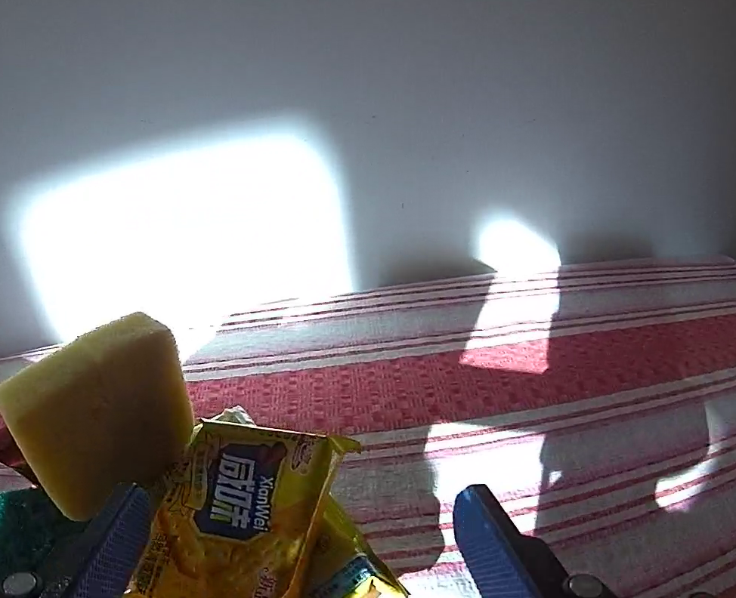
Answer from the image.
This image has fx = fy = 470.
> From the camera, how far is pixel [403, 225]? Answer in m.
0.309 m
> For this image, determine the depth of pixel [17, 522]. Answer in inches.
5.8 in
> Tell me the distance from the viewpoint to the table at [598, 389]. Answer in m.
0.256 m
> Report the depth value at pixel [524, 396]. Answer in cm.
25.5 cm
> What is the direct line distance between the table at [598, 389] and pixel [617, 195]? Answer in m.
0.161 m
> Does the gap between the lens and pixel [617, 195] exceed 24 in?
no
